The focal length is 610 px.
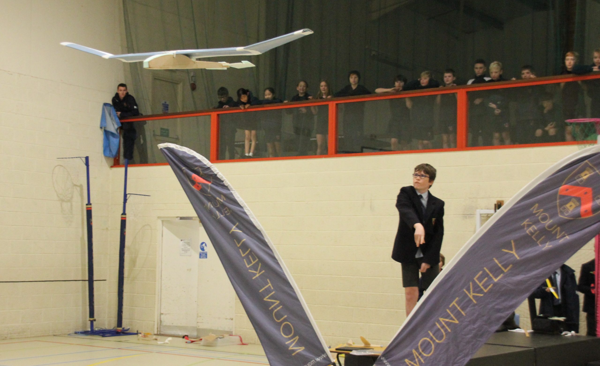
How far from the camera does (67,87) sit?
9.31 metres

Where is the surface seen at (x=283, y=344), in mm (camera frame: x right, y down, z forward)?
(-100, 950, 3574)

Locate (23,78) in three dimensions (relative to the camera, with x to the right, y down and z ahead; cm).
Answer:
(-398, -150, 873)

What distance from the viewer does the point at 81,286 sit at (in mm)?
9305

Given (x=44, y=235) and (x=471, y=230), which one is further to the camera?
(x=44, y=235)

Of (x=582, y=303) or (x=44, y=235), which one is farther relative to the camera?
(x=44, y=235)

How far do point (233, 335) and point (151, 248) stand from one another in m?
1.94

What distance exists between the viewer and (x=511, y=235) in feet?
10.8

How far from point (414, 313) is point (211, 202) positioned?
4.68 ft

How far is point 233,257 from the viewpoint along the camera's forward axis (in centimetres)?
374

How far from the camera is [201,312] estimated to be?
8.78 meters

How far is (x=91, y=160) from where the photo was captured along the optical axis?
955 cm

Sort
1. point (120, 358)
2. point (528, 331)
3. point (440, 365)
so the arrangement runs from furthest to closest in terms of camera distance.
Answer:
1. point (120, 358)
2. point (528, 331)
3. point (440, 365)

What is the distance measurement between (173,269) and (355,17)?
4962 mm

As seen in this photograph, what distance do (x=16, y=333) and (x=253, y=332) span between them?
131 inches

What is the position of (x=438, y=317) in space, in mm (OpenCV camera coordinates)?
(758, 733, 3322)

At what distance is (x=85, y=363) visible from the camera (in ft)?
21.1

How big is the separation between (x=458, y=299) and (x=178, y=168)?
1.94 metres

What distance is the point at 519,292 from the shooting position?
321cm

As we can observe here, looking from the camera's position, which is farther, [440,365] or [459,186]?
[459,186]

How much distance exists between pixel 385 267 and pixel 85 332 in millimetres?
4676

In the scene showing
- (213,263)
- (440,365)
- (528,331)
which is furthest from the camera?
(213,263)

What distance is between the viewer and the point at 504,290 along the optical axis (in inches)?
127
